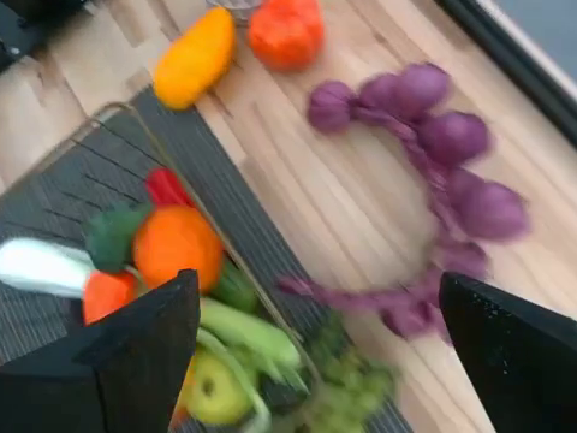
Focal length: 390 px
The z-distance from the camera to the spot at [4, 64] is 50.6 cm.
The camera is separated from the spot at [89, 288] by 30.3 cm.
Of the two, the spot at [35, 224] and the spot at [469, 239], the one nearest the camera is the spot at [469, 239].
